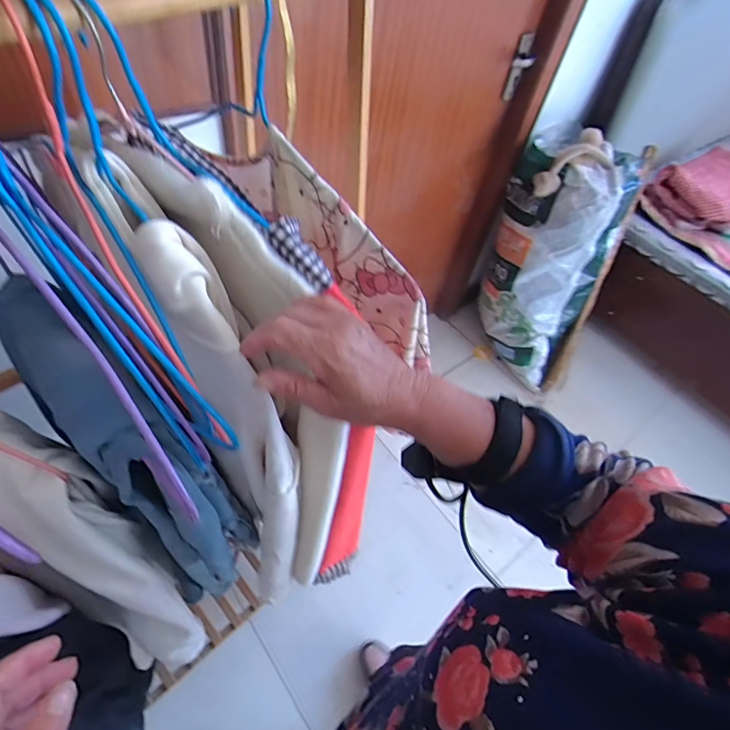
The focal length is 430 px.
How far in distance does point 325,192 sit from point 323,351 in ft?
0.602

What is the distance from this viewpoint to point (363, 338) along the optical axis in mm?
297

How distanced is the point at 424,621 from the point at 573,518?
1.039 metres

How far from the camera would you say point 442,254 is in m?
1.508

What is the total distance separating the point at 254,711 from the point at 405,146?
4.463ft

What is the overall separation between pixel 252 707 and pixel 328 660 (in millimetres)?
198

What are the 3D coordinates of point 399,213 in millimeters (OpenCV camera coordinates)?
(99, -431, 1230)

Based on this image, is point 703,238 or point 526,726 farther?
point 703,238

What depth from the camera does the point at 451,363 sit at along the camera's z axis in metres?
1.848

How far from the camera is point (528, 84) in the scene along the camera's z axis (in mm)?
1076

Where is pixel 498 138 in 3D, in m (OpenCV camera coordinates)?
(0.371, -0.631, 1.204)

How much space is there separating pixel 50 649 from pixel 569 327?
1.602 meters

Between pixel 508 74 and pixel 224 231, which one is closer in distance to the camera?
pixel 224 231

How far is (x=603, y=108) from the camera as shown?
132.3 cm

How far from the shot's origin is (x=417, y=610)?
46.28 inches

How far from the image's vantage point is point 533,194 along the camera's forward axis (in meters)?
1.219

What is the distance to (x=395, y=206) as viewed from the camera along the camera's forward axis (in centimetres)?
119.6

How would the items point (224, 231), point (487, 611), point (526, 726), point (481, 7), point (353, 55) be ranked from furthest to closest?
point (481, 7) → point (353, 55) → point (224, 231) → point (487, 611) → point (526, 726)

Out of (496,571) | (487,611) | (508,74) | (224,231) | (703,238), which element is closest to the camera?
(487,611)

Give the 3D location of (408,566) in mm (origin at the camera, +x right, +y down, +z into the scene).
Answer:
(122, 562, 1209)

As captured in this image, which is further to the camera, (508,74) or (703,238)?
(703,238)

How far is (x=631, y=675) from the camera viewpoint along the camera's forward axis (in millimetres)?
202

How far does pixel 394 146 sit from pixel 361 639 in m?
1.243
